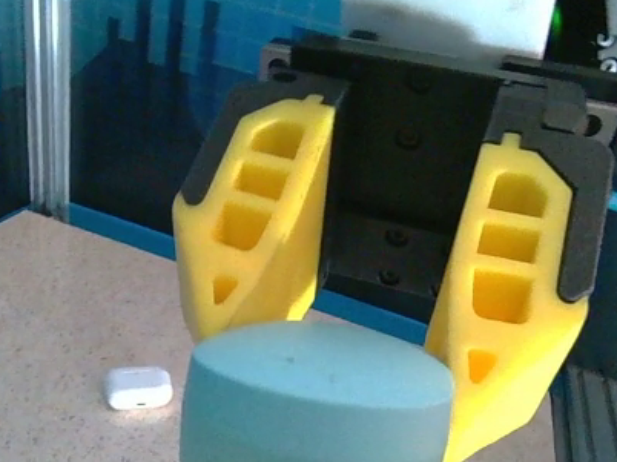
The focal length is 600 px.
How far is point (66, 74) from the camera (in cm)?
76.4
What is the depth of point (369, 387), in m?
0.075
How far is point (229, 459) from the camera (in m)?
0.074
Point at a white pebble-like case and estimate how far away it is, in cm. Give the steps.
Position in the image: (137, 386)
Edges: (105, 389), (172, 389)
Size in pixels = 172 - 105 = 67 px
Actual size ≈ 5.9 cm
Depth = focal length * actual size / size in pixels = 600 * 5.9 / 67 = 52.8 cm
